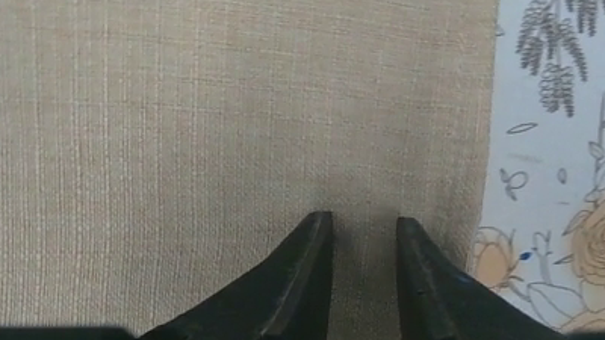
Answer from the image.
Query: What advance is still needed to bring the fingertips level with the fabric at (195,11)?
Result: approximately 2.8 cm
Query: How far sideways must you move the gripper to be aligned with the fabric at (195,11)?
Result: 3.8 cm left
